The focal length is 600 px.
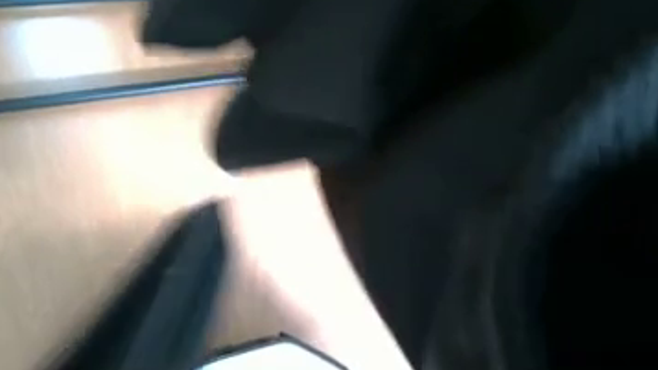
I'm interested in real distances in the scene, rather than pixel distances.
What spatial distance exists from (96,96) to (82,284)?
315 mm

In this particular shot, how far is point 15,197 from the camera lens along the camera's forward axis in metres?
1.013

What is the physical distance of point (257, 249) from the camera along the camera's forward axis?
1134 mm

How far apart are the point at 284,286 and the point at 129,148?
36.4 cm

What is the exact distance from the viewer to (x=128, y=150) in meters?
1.081

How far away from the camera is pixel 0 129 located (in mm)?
1021

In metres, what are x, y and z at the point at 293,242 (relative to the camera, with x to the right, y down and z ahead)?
(-0.063, 0.110, 1.161)

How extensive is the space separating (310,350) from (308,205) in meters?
0.359

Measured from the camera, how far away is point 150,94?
1.106 meters

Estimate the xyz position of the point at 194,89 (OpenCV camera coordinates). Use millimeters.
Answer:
(-237, -170, 1135)

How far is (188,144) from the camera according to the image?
3.671 ft

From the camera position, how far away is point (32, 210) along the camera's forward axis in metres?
1.017

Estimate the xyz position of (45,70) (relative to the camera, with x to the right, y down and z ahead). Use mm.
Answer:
(-457, -183, 1054)

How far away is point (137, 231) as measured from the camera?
3.486ft

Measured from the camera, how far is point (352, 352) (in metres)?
1.169
